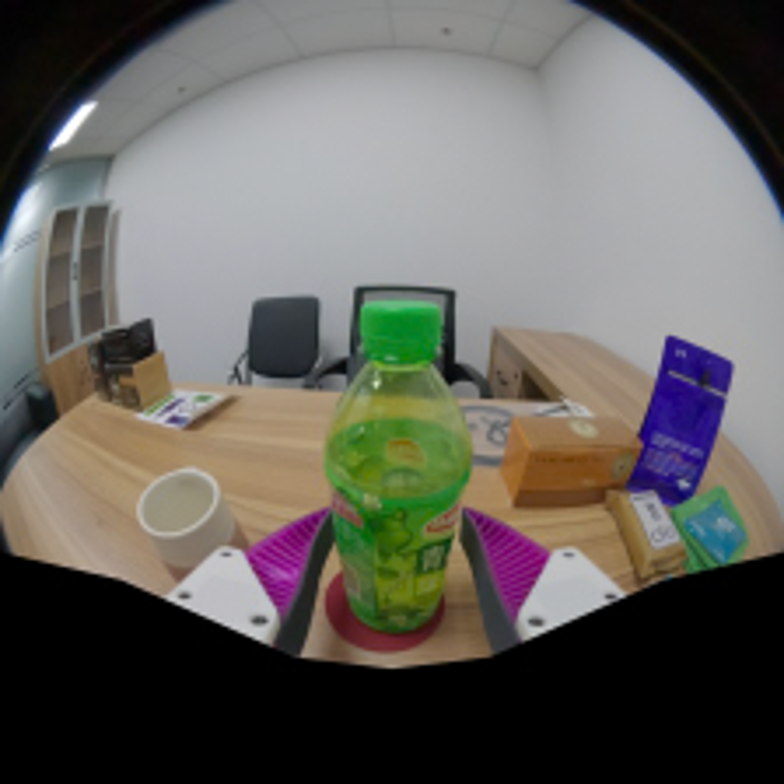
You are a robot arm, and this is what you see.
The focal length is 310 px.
further back: the green bottle at pixel (x=397, y=491) or the chairs at pixel (x=281, y=341): the chairs
the green bottle at pixel (x=397, y=491) measured width: 0.052 meters
line length the green bottle at pixel (x=397, y=491) to the chairs at pixel (x=281, y=341): 1.360 meters
